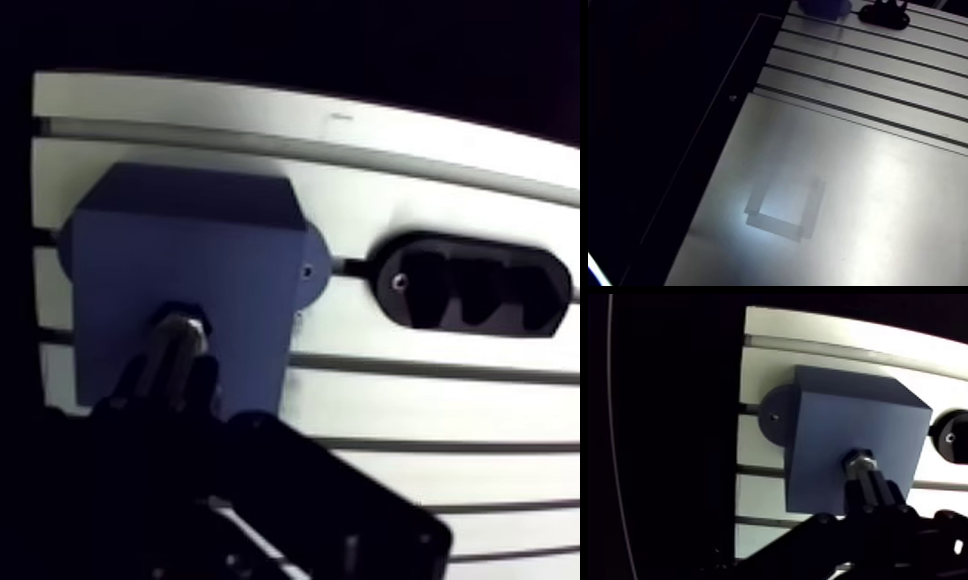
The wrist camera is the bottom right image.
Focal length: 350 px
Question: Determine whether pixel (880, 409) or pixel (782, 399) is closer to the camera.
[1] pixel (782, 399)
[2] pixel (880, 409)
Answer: 2

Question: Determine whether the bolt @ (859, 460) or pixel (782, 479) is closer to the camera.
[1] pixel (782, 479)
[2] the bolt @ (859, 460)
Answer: 2

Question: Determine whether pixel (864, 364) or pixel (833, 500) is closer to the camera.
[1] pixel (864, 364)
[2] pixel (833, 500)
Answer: 2

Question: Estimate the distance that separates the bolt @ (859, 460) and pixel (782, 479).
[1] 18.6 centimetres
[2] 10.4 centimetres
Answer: 2

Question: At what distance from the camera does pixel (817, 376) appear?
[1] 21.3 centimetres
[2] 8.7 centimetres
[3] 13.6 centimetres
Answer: 1

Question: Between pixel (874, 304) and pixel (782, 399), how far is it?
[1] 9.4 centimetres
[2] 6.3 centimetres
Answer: 1

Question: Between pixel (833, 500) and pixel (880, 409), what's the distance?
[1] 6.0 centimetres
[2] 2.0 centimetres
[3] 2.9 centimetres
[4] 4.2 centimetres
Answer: 1

